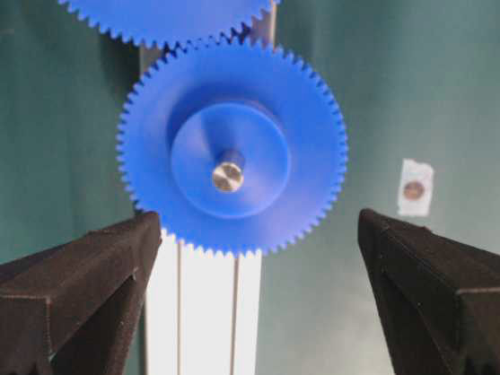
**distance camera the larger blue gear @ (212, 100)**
It's about 24.2 cm away.

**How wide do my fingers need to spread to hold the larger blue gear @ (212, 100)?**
10.1 cm, roughly.

